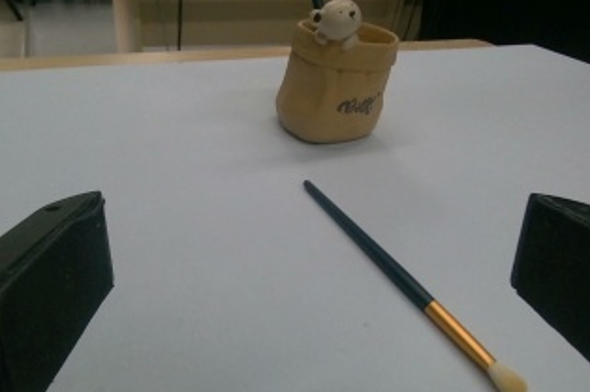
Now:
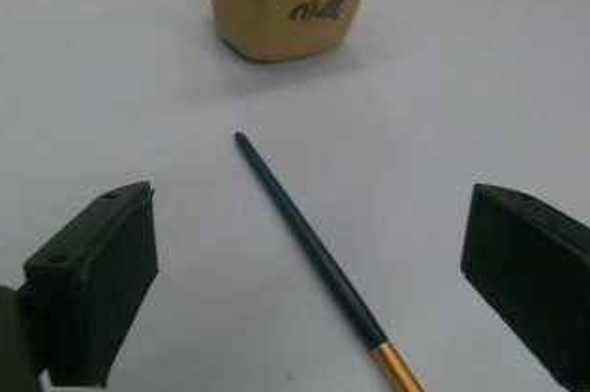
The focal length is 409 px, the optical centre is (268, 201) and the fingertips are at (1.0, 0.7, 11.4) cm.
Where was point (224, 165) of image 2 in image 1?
[297, 201]
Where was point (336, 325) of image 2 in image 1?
[393, 294]
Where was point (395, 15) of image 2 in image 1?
[408, 119]
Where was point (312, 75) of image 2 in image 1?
[352, 153]
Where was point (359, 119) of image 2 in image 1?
[392, 179]
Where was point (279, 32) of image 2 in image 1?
[329, 121]
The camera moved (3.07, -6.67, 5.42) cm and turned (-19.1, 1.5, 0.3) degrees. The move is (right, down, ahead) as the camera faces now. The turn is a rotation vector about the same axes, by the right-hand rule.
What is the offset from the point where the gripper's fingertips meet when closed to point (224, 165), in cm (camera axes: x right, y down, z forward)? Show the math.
In image 1: (297, 201)
Lens distortion: small
Corrected for the turn = (297, 201) rotated by (19.1, -1.5, -0.3) degrees = (287, 59)
Parallax in y = 59 - 165 = -106 px
Pixels from centre = 59 - 201 = -142 px
Depth = (focal length * move down - pixels from centre * move ahead) / parallax = (409 * (-6.67) - (-142) * 5.42) / (-106) = (-2728.03 - (-769.64)) / (-106) = -1958.39 / (-106) = 18.5 cm
Right of the camera = (x - centre x) * depth / focal length = (224 - 268) * 18.5 / 409 = -2.0 cm
Down from the camera = (y - centre y) * depth / focal length = (165 - 201) * 18.5 / 409 = -1.6 cm
From the fingertips = (right, down, depth) - fingertips = (-2.0, -1.6, 18.5) - (1.0, 0.7, 11.4) = (-3.0, -2.3, 7.1) cm
Between the fingers? no
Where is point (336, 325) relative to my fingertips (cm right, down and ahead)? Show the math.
In image 1: (393, 294)
Lens distortion: small
Corrected for the turn = (393, 294) rotated by (19.1, -1.5, -0.3) degrees = (379, 155)
Parallax in y = 155 - 325 = -170 px
Pixels from centre = 155 - 201 = -46 px
Depth = (focal length * move down - pixels from centre * move ahead) / parallax = (409 * (-6.67) - (-46) * 5.42) / (-170) = (-2728.03 - (-249.32)) / (-170) = -2478.71 / (-170) = 14.6 cm
Right of the camera = (x - centre x) * depth / focal length = (336 - 268) * 14.6 / 409 = 2.4 cm
Down from the camera = (y - centre y) * depth / focal length = (325 - 201) * 14.6 / 409 = 4.4 cm
From the fingertips = (right, down, depth) - fingertips = (2.4, 4.4, 14.6) - (1.0, 0.7, 11.4) = (1.4, 3.7, 3.2) cm
Between the fingers? no
